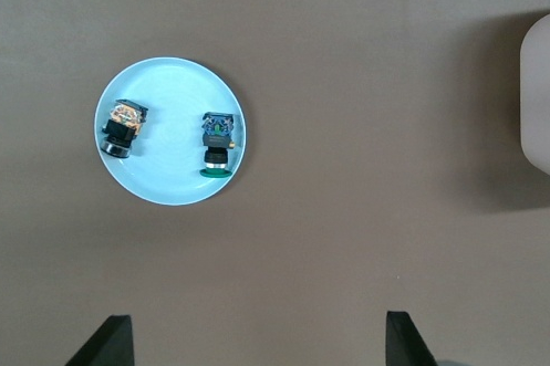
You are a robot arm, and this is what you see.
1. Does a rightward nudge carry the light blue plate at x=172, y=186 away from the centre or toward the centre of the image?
Toward the centre
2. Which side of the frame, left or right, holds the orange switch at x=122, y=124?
Left
